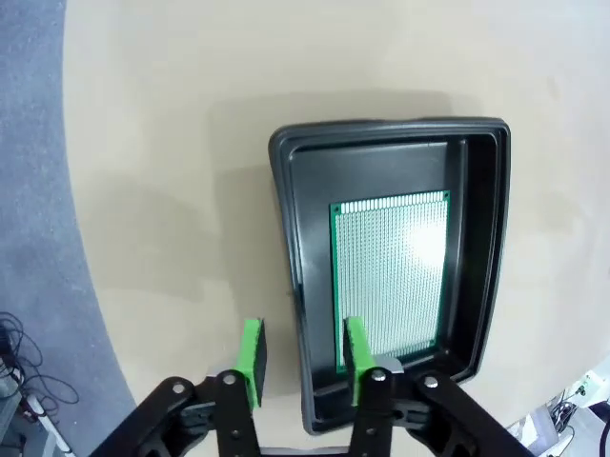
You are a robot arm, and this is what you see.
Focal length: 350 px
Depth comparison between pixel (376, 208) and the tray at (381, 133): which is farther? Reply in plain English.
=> Comparing how far pixel (376, 208) and the tray at (381, 133) are from the camera, the farther is pixel (376, 208).
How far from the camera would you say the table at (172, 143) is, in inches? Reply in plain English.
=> Relative to the camera, the table at (172, 143) sits at a depth of 6.1 inches.
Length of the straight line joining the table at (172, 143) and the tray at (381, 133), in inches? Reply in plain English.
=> In the real scene, the table at (172, 143) and the tray at (381, 133) are separated by 3.9 inches, point to point.
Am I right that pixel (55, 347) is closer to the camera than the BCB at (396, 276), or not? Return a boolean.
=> false
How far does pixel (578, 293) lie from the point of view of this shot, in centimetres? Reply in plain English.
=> Relative to the camera, pixel (578, 293) sits at a depth of 29.9 centimetres.
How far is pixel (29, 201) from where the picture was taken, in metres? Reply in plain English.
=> From where the picture was taken, pixel (29, 201) is about 0.880 metres away.
